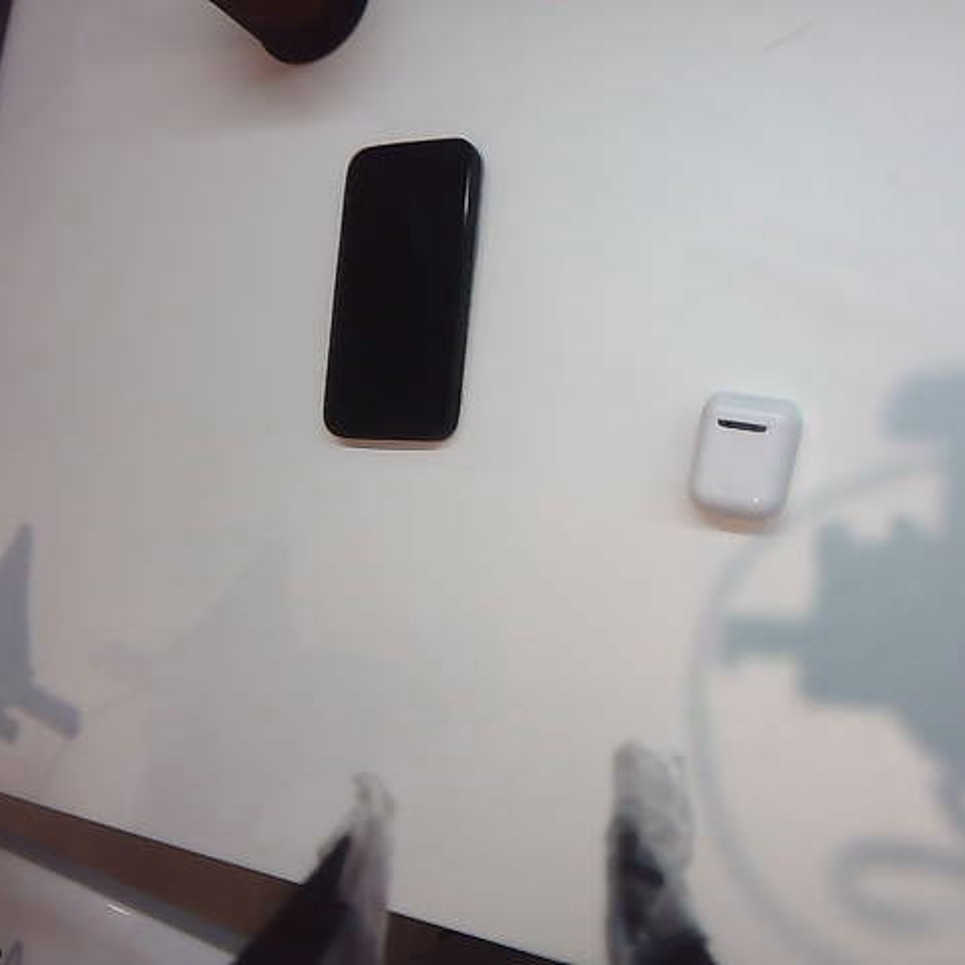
The case is approximately 1.7 inches in width.
Of the pair the phone and the case, the one farther out is the phone.
